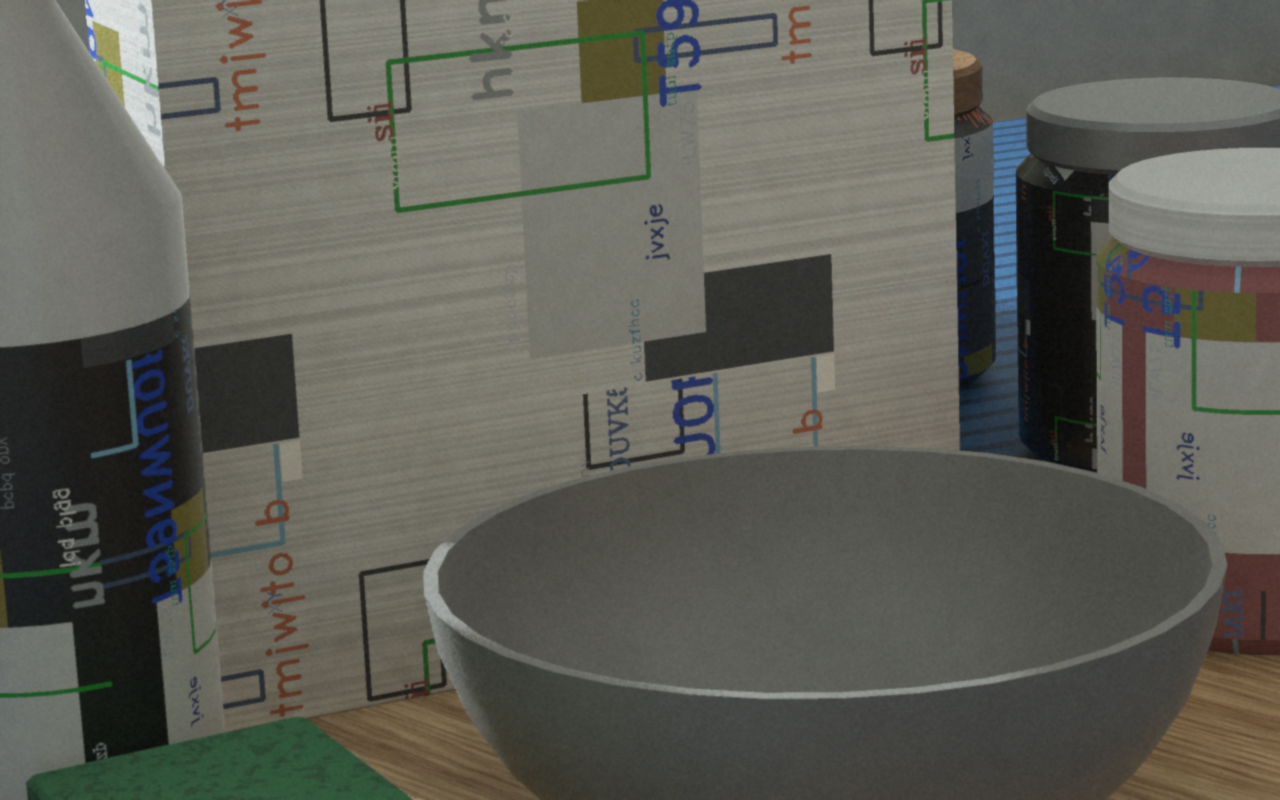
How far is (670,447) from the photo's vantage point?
2.671 ft

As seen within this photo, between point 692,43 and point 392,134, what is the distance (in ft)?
0.26

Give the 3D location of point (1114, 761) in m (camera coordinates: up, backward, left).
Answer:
(-0.071, -0.647, -0.093)

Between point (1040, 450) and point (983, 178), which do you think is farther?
point (983, 178)

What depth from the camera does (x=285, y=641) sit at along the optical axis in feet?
2.56

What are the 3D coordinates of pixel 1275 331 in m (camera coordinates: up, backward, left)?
(0.016, -0.777, -0.150)

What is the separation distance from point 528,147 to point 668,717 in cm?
20.1

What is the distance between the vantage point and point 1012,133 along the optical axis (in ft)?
4.80

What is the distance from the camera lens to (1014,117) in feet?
4.98

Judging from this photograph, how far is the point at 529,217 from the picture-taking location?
0.78 meters

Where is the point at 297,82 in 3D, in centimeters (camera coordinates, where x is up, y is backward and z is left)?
(7.2, -75.2, 7.8)

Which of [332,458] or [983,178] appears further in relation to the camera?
[983,178]

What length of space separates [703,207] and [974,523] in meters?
0.11

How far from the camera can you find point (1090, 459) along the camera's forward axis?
942mm

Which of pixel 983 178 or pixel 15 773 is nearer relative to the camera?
pixel 15 773

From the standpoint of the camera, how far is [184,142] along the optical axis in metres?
0.74

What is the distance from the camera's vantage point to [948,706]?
0.61 metres

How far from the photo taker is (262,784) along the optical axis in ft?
2.14

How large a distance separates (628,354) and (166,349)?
0.545 feet

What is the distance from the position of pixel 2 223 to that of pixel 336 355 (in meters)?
0.14

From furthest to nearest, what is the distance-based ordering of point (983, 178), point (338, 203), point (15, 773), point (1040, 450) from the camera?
point (983, 178) → point (1040, 450) → point (338, 203) → point (15, 773)

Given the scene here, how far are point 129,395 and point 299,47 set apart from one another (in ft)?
0.41

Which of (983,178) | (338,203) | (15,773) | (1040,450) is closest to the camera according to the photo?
(15,773)
